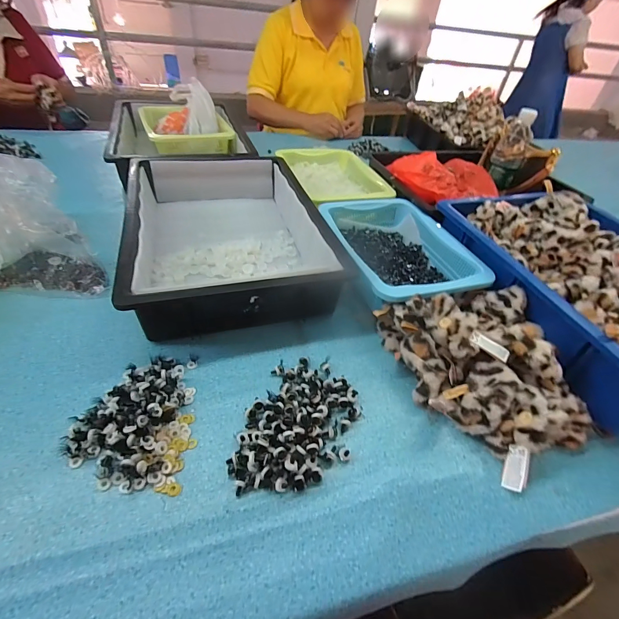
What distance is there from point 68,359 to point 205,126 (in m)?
0.70

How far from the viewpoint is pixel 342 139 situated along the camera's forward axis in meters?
1.15

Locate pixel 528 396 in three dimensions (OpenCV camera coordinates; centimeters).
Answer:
(24.8, 9.9, 38.2)

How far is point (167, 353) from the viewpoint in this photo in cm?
44.1

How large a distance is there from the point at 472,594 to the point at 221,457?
0.69 meters

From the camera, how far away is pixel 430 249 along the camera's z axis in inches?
24.69

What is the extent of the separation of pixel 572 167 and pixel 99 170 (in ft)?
5.14

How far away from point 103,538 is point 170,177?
635mm

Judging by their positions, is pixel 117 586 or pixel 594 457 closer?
pixel 117 586

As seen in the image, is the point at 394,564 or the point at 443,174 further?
the point at 443,174

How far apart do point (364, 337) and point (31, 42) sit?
144.3 centimetres

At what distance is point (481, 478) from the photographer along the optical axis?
0.36 metres

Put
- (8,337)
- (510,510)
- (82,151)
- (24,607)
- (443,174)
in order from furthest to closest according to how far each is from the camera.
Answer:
(82,151)
(443,174)
(8,337)
(510,510)
(24,607)

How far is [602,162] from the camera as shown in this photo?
118.8cm

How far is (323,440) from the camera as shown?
37.1cm

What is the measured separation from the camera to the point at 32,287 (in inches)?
19.96

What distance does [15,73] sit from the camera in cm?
104.2

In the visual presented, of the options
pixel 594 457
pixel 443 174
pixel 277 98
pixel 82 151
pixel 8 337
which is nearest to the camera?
pixel 594 457

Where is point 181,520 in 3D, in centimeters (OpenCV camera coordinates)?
(-11.8, 19.3, 31.0)

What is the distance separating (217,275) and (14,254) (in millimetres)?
302

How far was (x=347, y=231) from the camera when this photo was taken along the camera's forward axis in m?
0.66

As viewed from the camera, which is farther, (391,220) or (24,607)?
(391,220)

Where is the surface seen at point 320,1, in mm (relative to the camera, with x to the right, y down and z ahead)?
(34, -920, 1007)
